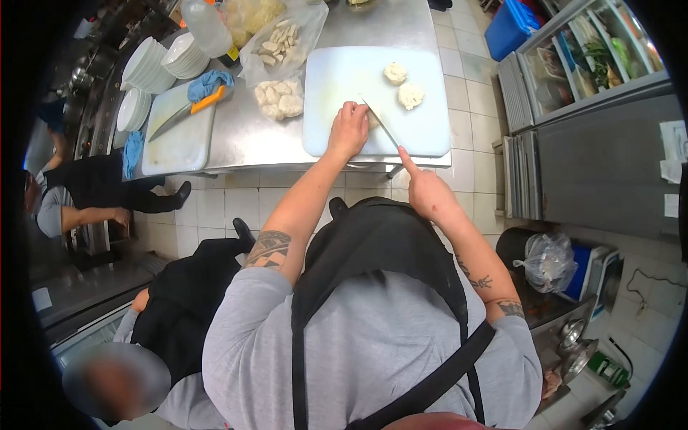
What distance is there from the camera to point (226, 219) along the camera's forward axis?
1.355 m

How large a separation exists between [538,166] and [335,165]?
1118 millimetres

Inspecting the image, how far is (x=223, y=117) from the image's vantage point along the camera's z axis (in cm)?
53.5

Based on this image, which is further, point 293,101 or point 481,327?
point 293,101

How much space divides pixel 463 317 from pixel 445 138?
1.531 feet

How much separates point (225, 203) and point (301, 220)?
132.0 cm

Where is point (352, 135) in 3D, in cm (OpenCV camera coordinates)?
(-1.7, -17.1, 47.2)

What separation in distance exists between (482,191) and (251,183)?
1576 millimetres

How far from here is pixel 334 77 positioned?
20.14 inches

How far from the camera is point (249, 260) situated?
0.906 feet

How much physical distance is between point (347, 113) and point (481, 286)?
1.502 ft

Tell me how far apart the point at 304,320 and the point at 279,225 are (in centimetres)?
18.2

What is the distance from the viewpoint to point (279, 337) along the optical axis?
0.167m

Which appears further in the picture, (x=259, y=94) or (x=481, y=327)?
(x=259, y=94)

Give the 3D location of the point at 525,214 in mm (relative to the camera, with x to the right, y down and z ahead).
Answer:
(989, 11, 1042)

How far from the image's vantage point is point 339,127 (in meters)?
0.485

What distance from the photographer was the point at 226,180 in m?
1.347

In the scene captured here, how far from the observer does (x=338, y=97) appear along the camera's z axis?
0.518 metres

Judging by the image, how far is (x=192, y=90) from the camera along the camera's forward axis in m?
0.473

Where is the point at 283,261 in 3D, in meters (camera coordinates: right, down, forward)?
(-0.104, 0.067, 0.284)
